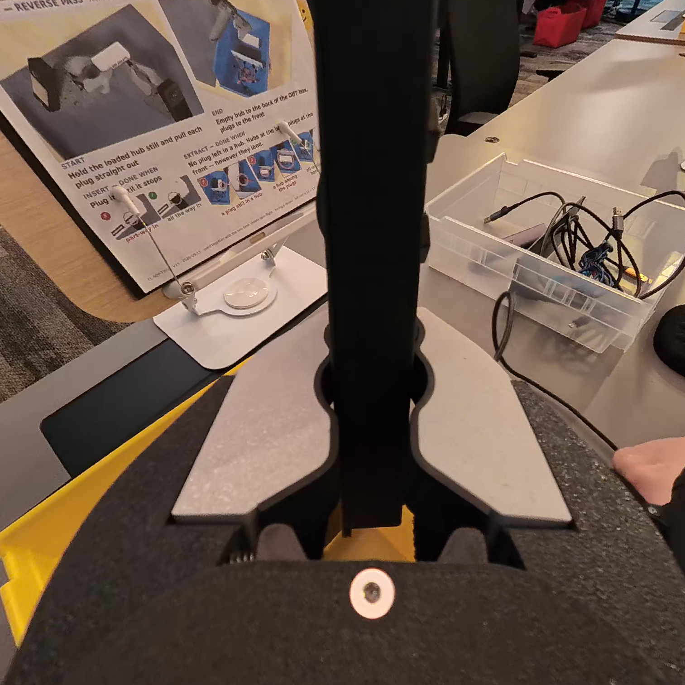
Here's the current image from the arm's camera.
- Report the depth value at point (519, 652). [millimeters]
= 43
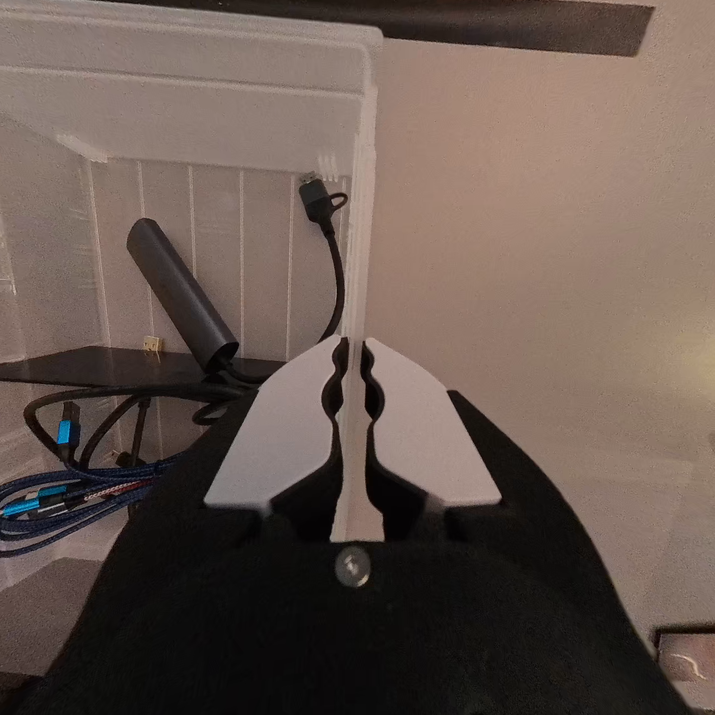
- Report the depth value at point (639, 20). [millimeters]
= 176
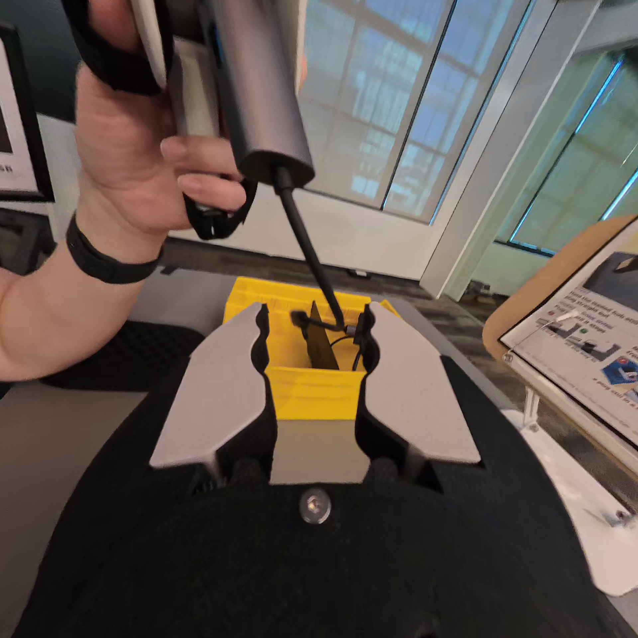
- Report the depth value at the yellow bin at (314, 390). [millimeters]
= 317
